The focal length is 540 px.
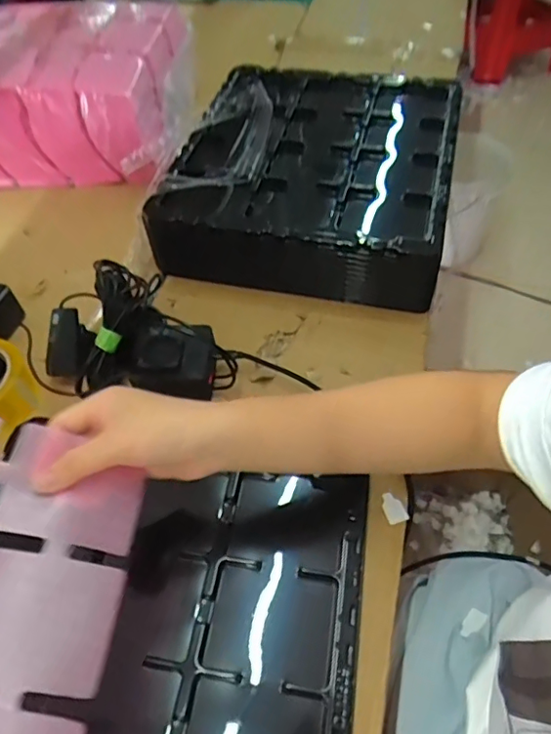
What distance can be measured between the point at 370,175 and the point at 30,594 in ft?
2.047

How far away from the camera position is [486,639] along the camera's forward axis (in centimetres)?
48.5

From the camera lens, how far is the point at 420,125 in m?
0.797

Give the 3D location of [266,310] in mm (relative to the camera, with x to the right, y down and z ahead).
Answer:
(-11, -66, 641)

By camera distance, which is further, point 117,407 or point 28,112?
point 28,112

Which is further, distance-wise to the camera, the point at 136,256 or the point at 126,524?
the point at 136,256

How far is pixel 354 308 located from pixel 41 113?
556 millimetres

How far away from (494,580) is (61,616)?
1.370 feet

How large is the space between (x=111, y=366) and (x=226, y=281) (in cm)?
18.2

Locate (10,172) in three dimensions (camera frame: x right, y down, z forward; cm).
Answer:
(-42.3, -31.1, 86.9)

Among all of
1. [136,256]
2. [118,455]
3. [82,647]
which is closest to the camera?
[82,647]

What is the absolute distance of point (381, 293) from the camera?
0.619 m

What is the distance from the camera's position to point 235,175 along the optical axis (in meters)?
0.702

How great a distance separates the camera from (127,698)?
480mm

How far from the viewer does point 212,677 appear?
39.8 centimetres

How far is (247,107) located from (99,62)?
0.860 ft

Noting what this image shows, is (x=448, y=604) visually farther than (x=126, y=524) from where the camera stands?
Yes

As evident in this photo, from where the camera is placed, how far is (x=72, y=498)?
36.3 cm

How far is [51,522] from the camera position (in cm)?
35.1

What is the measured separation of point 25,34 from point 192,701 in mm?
1005

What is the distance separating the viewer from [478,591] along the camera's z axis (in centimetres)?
53.3

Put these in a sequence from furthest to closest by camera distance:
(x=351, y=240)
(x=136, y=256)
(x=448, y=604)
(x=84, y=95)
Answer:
(x=84, y=95)
(x=136, y=256)
(x=351, y=240)
(x=448, y=604)

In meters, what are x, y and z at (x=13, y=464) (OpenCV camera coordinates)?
(-0.175, 0.065, 0.364)
